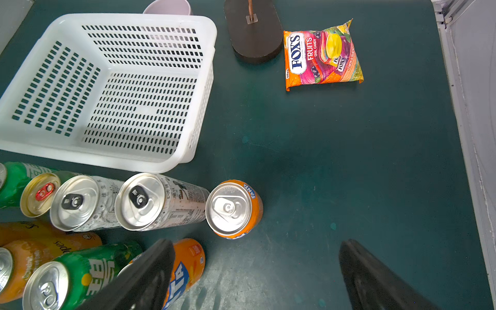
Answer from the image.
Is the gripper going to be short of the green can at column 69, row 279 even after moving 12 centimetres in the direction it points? No.
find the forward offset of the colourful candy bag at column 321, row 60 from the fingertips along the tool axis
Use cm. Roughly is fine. 33 centimetres.
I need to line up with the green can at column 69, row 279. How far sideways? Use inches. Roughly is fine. 8 inches to the left.
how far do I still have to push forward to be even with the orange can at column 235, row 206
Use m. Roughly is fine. 0.10 metres.
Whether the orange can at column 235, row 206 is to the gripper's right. No.
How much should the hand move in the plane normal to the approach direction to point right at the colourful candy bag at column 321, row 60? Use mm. 136 millimetres to the right; 84 millimetres up.
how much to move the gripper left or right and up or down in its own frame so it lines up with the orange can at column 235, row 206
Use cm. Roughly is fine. 2 centimetres to the left; 6 centimetres down.
